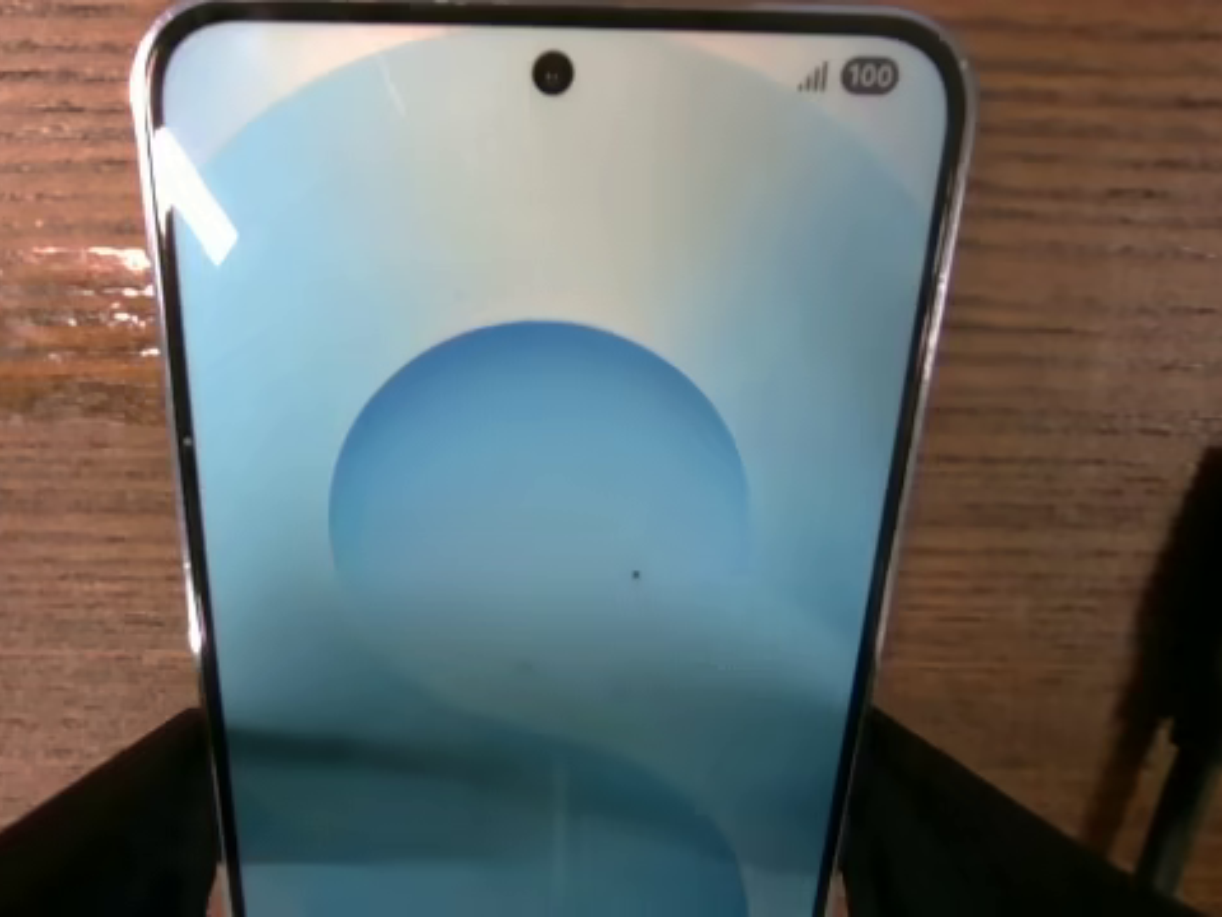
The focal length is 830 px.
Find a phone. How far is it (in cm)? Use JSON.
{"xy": [551, 233], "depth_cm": 6.8}
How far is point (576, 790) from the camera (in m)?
0.083
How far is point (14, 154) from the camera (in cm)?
7.8
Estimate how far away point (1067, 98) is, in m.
0.077
